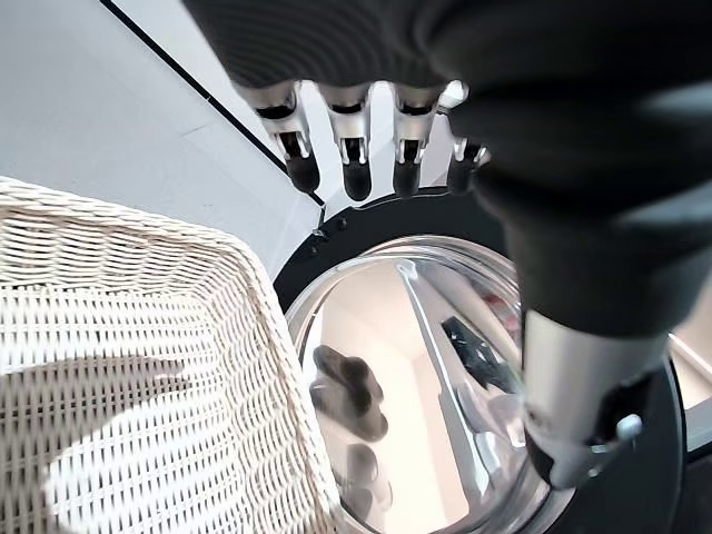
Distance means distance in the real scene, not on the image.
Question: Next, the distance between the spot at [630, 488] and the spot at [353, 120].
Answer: Best guess: 30.3 cm.

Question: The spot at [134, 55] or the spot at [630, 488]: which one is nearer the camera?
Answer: The spot at [630, 488], I think.

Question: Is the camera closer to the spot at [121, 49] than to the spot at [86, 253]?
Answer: no

